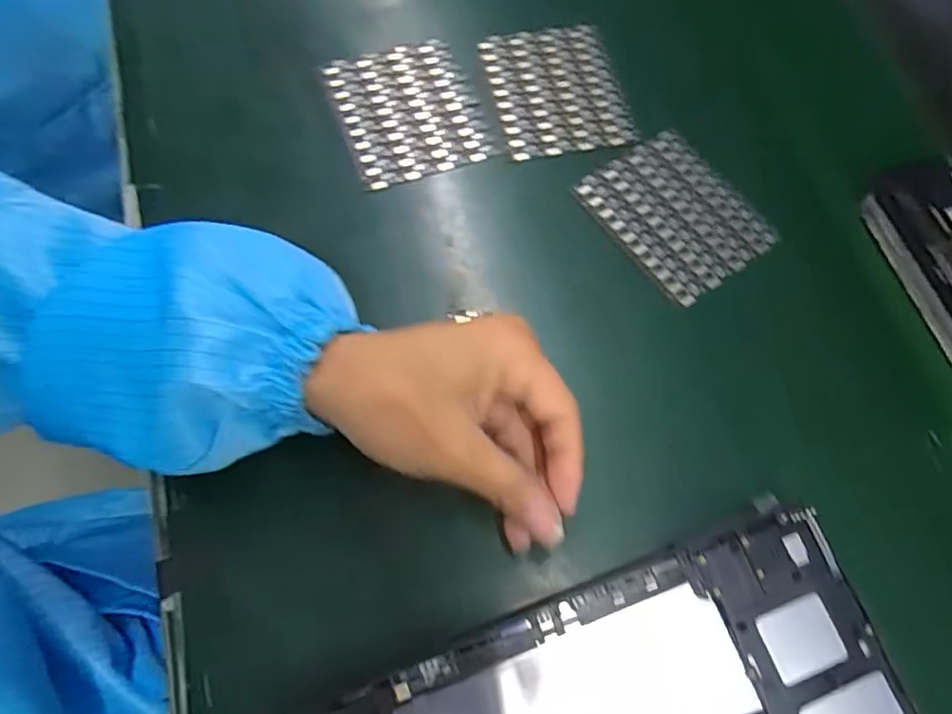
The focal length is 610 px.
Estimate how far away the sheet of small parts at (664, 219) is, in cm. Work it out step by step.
Edges: (622, 154), (734, 275)
True size ≈ 9.7 cm
Apparent size = √((734 − 622)² + (275 − 154)²) = 165 px
Depth = focal length × true size ÷ apparent size = 610 × 9.7 ÷ 165 = 35.9 cm
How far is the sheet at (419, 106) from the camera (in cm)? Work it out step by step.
Edges: (343, 135), (473, 92)
True size ≈ 8.3 cm
Apparent size = √((473 − 343)² + (135 − 92)²) = 137 px
Depth = focal length × true size ÷ apparent size = 610 × 8.3 ÷ 137 = 37.0 cm
